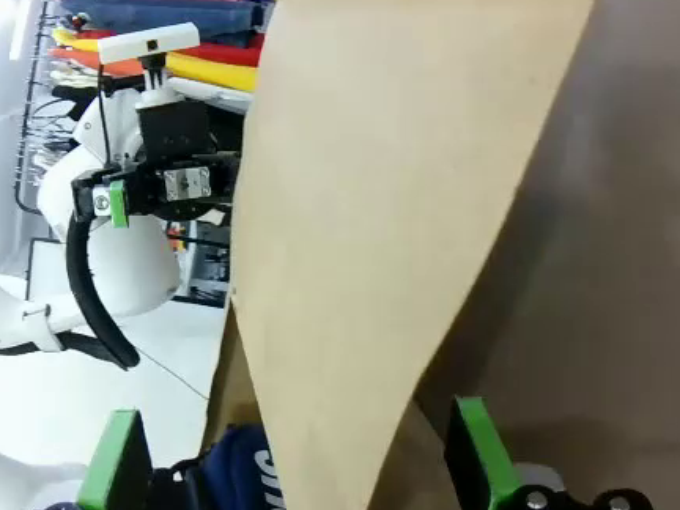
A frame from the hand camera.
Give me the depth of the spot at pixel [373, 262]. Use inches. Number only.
5.5

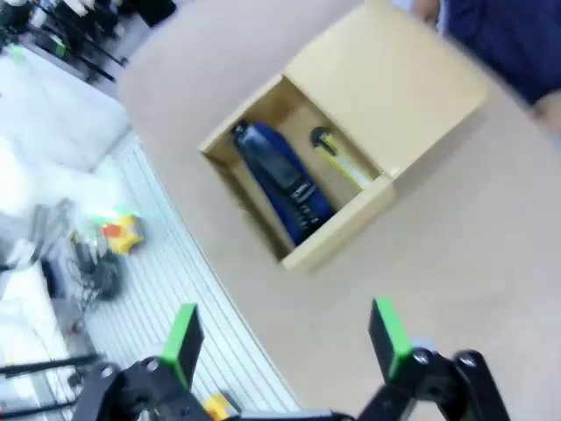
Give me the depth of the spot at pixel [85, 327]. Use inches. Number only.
33.8

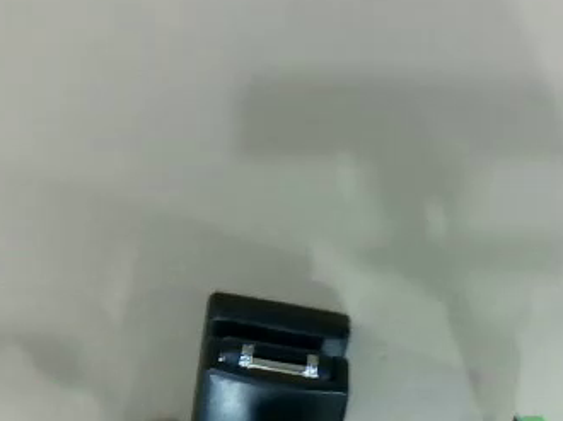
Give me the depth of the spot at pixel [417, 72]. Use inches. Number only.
4.9

